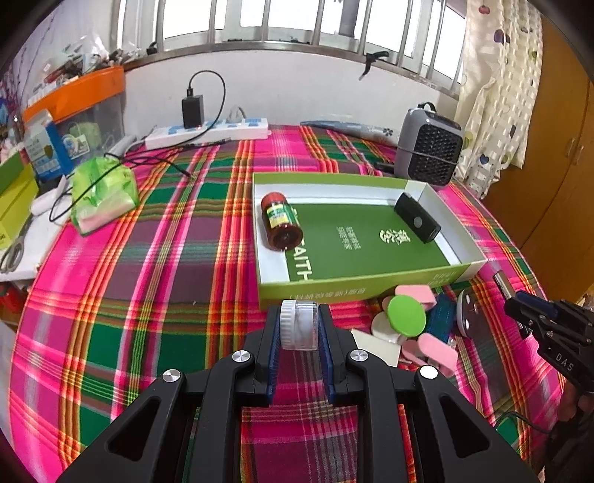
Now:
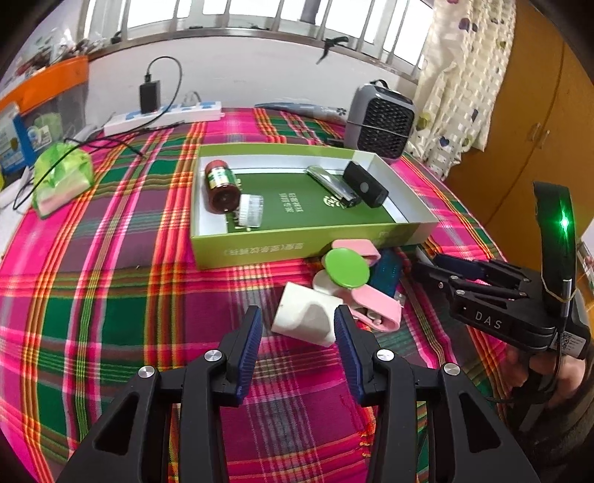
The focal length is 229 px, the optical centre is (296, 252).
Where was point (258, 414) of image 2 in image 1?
[314, 449]
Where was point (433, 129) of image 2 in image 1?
[475, 148]
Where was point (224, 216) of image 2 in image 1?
[283, 254]
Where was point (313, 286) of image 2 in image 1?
[372, 331]
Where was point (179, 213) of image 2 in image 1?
[235, 245]
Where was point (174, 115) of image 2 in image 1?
[220, 132]
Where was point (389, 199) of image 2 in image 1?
[441, 234]
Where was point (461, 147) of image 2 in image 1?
[500, 165]
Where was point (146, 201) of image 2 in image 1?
[199, 229]
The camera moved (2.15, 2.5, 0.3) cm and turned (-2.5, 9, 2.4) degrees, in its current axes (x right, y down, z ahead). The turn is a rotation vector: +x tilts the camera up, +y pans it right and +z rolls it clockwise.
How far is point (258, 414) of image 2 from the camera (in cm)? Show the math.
Match in image 1: (314, 449)
Lens distortion: too large to triangulate
Depth by eye ~ 10.6 cm
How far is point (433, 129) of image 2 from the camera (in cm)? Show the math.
Match in image 1: (475, 148)
Lens distortion: too large to triangulate
Depth by eye ~ 57.0 cm
